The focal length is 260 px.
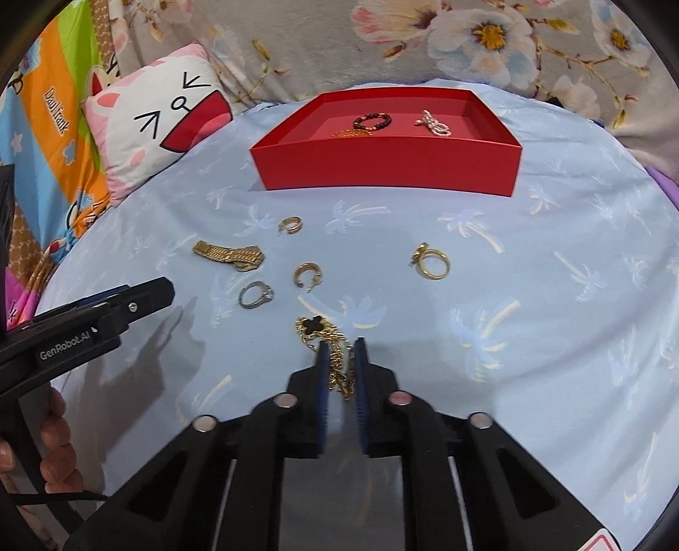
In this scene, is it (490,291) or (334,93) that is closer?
(490,291)

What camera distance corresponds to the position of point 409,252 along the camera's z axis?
16.5cm

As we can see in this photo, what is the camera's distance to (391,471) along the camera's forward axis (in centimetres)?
8.9

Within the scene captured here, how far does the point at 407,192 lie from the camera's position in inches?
8.20

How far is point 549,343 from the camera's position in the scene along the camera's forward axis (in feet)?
0.352

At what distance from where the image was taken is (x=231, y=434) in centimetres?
6.6

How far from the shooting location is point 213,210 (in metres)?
0.249

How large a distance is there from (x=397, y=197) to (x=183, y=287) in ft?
0.617

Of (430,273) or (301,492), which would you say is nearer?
(301,492)

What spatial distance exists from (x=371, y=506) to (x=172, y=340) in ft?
0.512

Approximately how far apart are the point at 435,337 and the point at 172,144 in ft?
1.952

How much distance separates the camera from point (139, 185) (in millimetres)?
415

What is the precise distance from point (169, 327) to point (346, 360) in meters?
0.130

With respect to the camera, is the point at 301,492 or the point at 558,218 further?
the point at 558,218

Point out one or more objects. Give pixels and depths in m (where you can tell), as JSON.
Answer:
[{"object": "black clover", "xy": [316, 326], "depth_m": 0.138}, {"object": "gold ring", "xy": [431, 261]}, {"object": "colourful sheet", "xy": [47, 140]}, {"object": "silver ring", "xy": [256, 293]}, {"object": "red box", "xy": [382, 170], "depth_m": 0.205}, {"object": "dark bead bracelet", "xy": [372, 122]}]

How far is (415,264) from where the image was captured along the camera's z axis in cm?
15.7

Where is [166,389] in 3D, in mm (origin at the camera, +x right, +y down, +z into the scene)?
(-108, 65, 128)

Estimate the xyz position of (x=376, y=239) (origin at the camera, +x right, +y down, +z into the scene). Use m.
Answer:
(0.024, -0.031, 0.177)
